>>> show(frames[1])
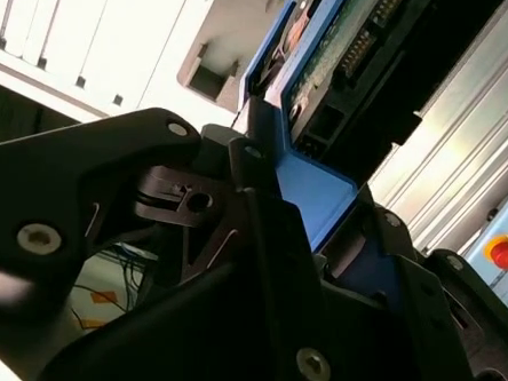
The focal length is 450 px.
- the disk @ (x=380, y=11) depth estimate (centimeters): 11.3
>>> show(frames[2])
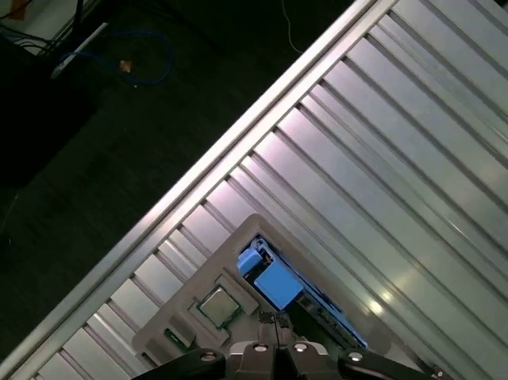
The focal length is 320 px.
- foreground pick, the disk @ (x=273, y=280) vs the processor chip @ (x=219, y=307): disk
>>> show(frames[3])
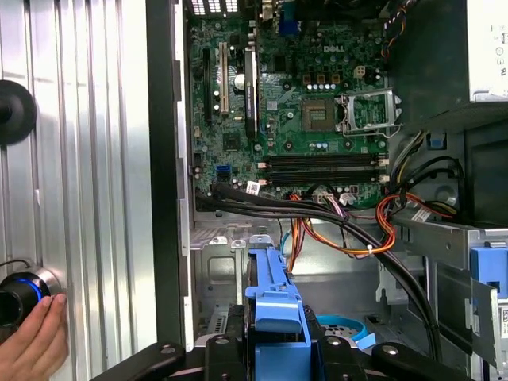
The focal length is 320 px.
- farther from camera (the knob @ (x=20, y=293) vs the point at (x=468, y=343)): knob @ (x=20, y=293)
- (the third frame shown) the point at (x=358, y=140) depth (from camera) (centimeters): 39.5
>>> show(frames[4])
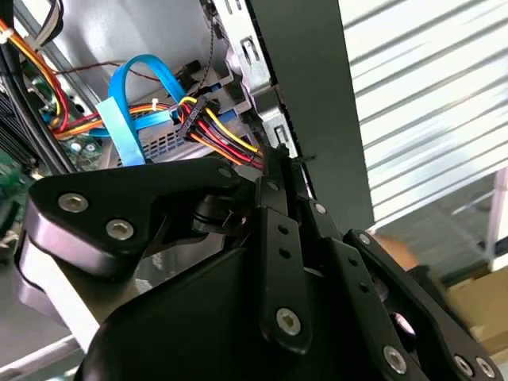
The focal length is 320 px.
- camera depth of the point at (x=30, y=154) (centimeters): 28.4
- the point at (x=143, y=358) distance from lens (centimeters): 5.3
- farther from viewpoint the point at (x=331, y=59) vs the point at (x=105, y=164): point at (x=105, y=164)
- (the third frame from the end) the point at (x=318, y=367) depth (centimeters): 9.7
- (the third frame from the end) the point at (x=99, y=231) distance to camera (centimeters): 117.3
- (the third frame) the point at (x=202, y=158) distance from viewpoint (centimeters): 39.1
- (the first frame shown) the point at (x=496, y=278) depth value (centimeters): 52.2
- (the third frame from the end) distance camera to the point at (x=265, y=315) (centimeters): 15.7
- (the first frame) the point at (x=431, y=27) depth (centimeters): 10.9
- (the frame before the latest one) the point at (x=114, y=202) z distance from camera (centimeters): 41.2
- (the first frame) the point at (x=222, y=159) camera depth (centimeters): 11.6
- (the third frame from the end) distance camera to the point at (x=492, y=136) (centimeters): 36.4
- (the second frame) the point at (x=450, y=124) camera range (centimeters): 36.6
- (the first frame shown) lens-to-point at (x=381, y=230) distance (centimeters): 12.0
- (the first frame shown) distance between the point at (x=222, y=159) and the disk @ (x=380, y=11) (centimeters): 5.5
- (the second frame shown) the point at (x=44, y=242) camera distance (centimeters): 117.5
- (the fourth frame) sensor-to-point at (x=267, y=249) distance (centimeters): 8.2
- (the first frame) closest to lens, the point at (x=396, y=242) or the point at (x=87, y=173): point at (x=87, y=173)
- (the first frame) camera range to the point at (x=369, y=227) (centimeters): 12.4
